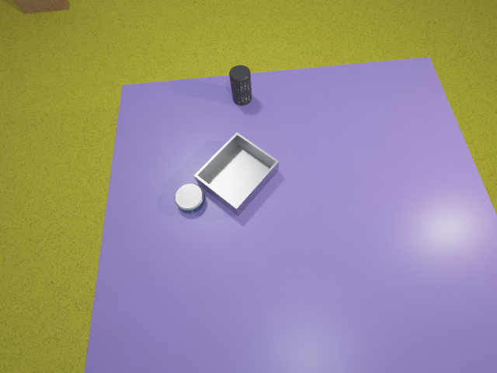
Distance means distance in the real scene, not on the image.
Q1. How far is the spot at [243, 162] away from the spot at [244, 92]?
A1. 23.2cm

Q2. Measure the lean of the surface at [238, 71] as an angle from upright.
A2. 90 deg

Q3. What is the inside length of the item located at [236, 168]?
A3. 17.5cm

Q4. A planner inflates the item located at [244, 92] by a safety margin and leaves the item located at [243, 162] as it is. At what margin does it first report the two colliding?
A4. 14.7cm

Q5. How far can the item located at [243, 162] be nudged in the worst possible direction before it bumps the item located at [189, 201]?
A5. 0.8cm

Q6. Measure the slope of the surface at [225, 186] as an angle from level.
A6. 0 deg

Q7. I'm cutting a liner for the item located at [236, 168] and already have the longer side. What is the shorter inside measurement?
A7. 14.9cm

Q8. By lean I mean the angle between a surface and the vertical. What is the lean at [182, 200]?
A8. 89 deg

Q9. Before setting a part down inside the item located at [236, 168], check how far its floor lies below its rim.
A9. 5.4cm

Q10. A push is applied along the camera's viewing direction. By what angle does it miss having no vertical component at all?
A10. 65 deg

